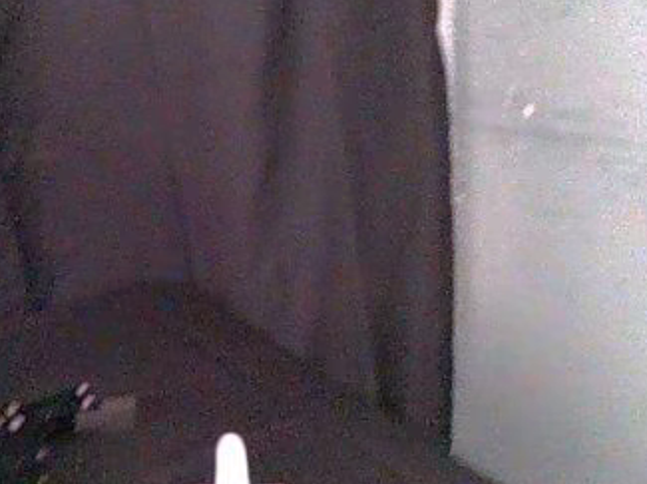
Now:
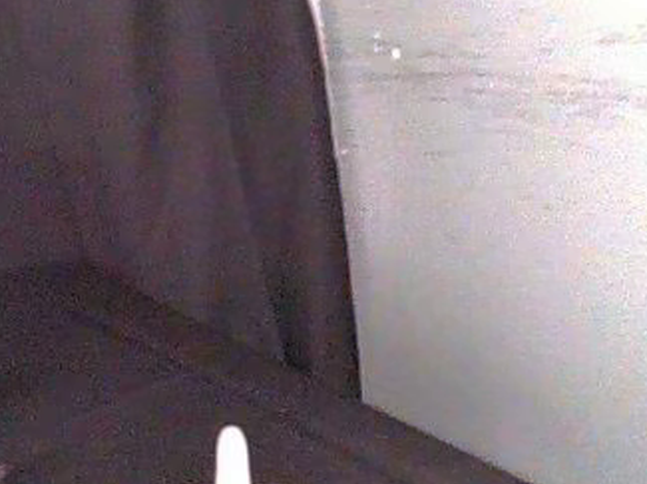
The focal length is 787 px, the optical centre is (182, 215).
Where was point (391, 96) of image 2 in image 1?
[518, 150]
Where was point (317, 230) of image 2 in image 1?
[423, 272]
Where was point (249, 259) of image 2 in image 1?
[351, 293]
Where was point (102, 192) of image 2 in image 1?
[215, 215]
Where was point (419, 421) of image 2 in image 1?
[505, 473]
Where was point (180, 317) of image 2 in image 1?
[293, 357]
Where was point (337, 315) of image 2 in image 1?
[432, 357]
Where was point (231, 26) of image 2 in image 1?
[362, 64]
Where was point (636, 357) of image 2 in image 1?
out of view
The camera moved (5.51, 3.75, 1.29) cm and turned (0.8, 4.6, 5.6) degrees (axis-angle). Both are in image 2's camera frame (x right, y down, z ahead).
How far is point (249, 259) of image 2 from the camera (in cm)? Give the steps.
Same point in image 1: (351, 293)
Lens distortion: small
Without the rotation = (351, 293) rotated by (-0.8, -4.6, -5.6) degrees = (293, 289)
Shift in x = 293 - 249 = 44 px
Pixels from centre = 293 - 182 = 111 px
Depth = (focal length * move right - pixels from centre * move ahead) / shift = (787 * 5.51 - 111 * 1.29) / 44 = (4336.37 - 143.19) / 44 = 4193.18 / 44 = 95.3 cm
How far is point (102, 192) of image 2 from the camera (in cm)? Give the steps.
Same point in image 1: (215, 215)
Lens distortion: small
Without the rotation = (215, 215) rotated by (-0.8, -4.6, -5.6) degrees = (152, 226)
Shift in x = 152 - 102 = 50 px
Pixels from centre = 152 - 182 = -30 px
Depth = (focal length * move right - pixels from centre * move ahead) / shift = (787 * 5.51 - (-30) * 1.29) / 50 = (4336.37 - (-38.7)) / 50 = 4375.07 / 50 = 87.5 cm
